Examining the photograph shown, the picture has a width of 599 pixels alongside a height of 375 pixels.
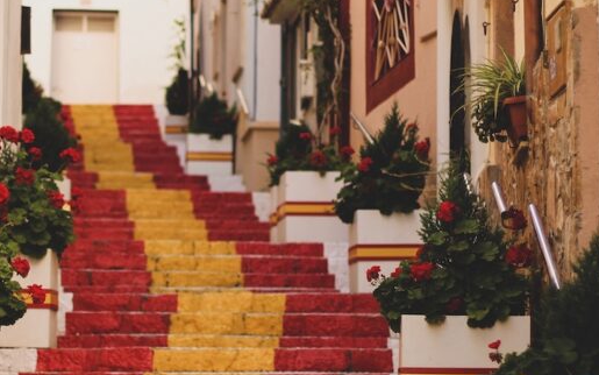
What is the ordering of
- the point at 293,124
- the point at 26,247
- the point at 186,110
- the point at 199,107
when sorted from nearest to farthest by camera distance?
the point at 26,247
the point at 293,124
the point at 199,107
the point at 186,110

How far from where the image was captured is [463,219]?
1083 centimetres

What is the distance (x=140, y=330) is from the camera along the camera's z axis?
13.0 m

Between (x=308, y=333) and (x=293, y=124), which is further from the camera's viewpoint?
(x=293, y=124)

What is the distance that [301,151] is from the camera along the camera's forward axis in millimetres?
17124

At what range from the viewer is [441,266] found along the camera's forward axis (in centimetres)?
1079

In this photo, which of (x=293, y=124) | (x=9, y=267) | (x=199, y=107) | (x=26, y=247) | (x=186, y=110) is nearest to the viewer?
(x=9, y=267)

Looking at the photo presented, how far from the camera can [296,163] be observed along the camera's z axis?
16.6 metres

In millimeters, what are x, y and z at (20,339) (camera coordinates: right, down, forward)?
(-1741, 947, 12166)

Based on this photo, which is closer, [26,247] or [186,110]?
[26,247]

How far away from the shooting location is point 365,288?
14176mm

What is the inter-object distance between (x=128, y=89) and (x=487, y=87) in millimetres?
21695

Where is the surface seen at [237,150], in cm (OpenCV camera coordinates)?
(-76, -45, 2420)

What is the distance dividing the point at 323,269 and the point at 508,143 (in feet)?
12.0

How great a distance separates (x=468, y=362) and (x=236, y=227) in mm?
7002

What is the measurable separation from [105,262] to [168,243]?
0.75 meters

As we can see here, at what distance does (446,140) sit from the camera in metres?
14.3

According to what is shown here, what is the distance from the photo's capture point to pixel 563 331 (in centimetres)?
784

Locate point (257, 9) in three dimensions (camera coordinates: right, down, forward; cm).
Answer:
(-51, -214, 2362)

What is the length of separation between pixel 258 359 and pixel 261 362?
0.09 feet

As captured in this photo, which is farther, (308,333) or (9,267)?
(308,333)

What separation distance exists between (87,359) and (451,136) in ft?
12.1

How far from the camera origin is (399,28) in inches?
640
